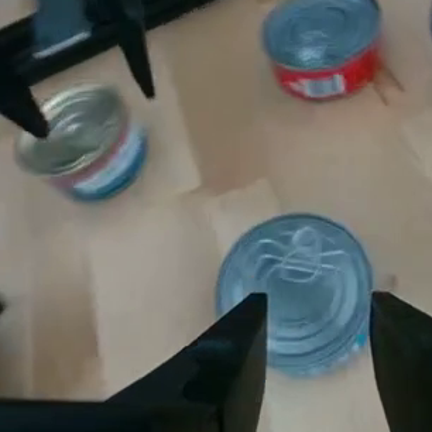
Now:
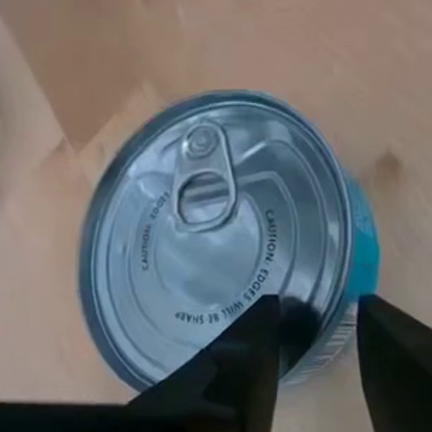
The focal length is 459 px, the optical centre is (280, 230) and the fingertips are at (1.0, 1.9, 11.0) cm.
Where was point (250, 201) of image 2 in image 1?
[326, 276]
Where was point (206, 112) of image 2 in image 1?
[312, 223]
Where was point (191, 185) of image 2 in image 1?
[293, 257]
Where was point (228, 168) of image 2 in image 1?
[318, 256]
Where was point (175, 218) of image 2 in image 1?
[281, 270]
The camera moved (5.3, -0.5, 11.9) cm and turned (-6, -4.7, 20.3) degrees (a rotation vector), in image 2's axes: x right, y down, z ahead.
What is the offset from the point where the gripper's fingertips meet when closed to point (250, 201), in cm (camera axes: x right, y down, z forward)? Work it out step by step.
In image 1: (326, 276)
Lens distortion: small
Without the rotation = (326, 276) rotated by (6, 4.7, -20.3) degrees = (368, 203)
Disparity in x = 368 - 250 = 118 px
Pixels from centre = 368 - 280 = 88 px
Depth = (focal length × move right - pixels from centre × move ahead) / disparity = (459 × 5.3 - 88 × 11.9) / 118 = (2432.7 - 1047.2) / 118 = 1385.5 / 118 = 11.7 cm
Right of the camera = (x - centre x) × depth / focal length = (250 - 280) × 11.7 / 459 = -0.8 cm
Down from the camera = (y - centre y) × depth / focal length = (201 - 230) × 11.7 / 459 = -0.7 cm
From the fingertips = (right, down, depth) - fingertips = (-0.8, -0.7, 11.7) - (1.0, 1.9, 11.0) = (-1.8, -2.6, 0.7) cm
Between the fingers? no
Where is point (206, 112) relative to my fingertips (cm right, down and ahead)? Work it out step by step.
In image 1: (312, 223)
Lens distortion: small
Without the rotation = (312, 223) rotated by (6, 4.7, -20.3) degrees = (337, 158)
Disparity in x = 337 - 206 = 131 px
Pixels from centre = 337 - 280 = 57 px
Depth = (focal length × move right - pixels from centre × move ahead) / disparity = (459 × 5.3 - 57 × 11.9) / 131 = (2432.7 - 678.3) / 131 = 1754.4 / 131 = 13.4 cm
Right of the camera = (x - centre x) × depth / focal length = (206 - 280) × 13.4 / 459 = -2.2 cm
Down from the camera = (y - centre y) × depth / focal length = (112 - 230) × 13.4 / 459 = -3.4 cm
From the fingertips = (right, down, depth) - fingertips = (-2.2, -3.4, 13.4) - (1.0, 1.9, 11.0) = (-3.2, -5.3, 2.4) cm
Between the fingers? no
